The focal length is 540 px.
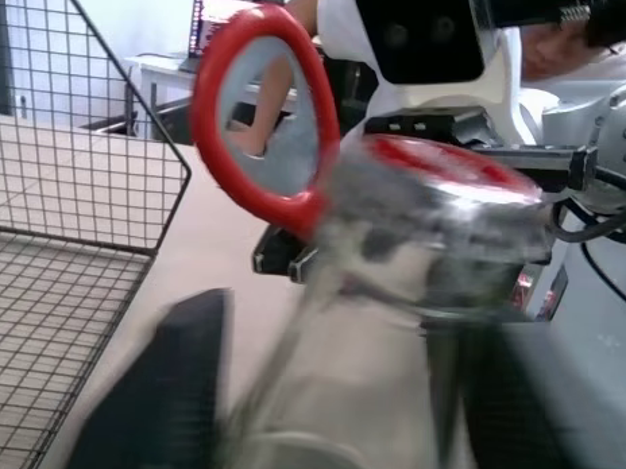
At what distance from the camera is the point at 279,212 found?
0.411 feet

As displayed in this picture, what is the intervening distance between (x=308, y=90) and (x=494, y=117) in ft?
0.30

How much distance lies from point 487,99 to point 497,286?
0.13 metres

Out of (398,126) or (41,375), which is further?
(41,375)

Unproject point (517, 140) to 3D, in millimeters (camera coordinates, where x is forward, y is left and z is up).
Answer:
(199, -74, 34)

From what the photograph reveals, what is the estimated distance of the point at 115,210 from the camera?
18.43 inches

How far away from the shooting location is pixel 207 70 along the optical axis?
106 millimetres

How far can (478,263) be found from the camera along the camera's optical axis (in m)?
0.08

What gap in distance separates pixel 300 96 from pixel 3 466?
0.20 meters

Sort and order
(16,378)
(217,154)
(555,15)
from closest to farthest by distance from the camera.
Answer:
(217,154) < (555,15) < (16,378)

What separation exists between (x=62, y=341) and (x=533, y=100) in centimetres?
27.0

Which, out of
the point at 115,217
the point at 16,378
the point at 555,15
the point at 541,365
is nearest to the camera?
the point at 541,365

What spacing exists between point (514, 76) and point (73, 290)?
0.29m

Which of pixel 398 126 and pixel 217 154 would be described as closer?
pixel 217 154

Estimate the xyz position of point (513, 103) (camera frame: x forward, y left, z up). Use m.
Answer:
(0.196, -0.071, 0.046)

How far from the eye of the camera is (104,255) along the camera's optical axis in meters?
0.40

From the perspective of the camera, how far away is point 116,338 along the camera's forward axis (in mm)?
304

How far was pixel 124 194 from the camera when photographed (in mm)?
500

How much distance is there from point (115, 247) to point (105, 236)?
0.090 feet

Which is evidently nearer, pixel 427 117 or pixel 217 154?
pixel 217 154

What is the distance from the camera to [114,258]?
392 millimetres

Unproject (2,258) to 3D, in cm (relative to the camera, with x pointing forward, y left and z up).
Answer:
(36.7, 22.0, -1.6)

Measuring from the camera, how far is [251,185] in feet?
0.39
